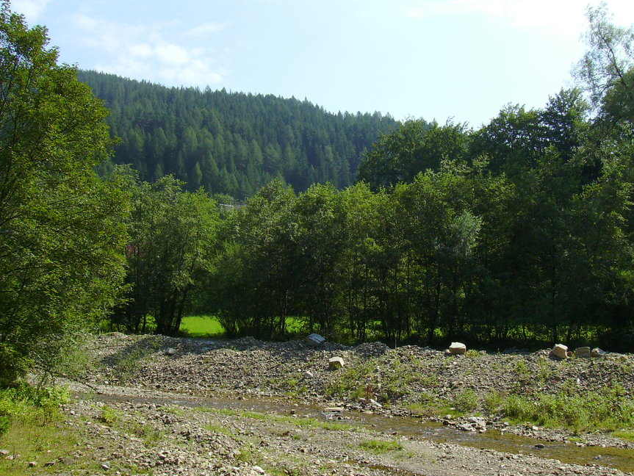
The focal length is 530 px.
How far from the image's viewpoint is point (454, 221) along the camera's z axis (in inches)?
1105

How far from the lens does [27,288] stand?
13.2 meters

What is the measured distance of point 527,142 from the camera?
4218 cm

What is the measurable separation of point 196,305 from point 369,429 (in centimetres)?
2157

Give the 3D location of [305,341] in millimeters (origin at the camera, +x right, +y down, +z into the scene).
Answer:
(-535, 5167, 26262)

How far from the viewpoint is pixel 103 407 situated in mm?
14807

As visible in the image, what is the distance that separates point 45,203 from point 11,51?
3937 millimetres

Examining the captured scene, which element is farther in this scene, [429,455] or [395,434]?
[395,434]

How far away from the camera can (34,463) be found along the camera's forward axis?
31.2ft

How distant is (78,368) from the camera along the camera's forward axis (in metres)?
15.2

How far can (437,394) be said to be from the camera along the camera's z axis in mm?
17888

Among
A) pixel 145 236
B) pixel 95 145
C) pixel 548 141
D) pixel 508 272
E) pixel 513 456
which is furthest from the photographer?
pixel 548 141

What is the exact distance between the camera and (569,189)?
29.8m

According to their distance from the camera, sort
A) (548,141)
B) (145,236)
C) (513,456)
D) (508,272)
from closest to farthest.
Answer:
(513,456)
(508,272)
(145,236)
(548,141)

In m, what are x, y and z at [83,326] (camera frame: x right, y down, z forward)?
(-6.19, 2.36, 14.24)

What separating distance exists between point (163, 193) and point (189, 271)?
234 inches

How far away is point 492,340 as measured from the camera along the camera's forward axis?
95.9 ft

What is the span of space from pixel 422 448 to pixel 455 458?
3.50ft

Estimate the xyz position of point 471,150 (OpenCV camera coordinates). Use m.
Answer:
(12.89, -7.25, 43.99)

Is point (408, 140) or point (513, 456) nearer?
point (513, 456)

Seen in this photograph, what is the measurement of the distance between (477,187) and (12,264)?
23682mm

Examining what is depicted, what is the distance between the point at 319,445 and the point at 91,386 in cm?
1169
